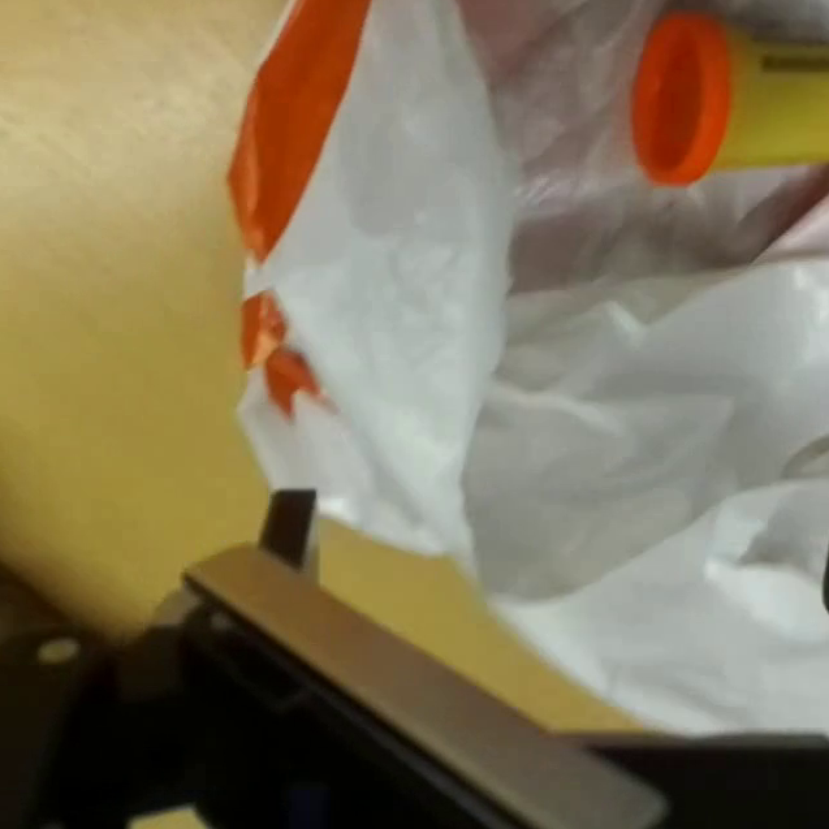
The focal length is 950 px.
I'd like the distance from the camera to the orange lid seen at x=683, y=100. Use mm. about 297 millimeters
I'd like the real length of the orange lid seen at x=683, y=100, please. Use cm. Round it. about 5 centimeters
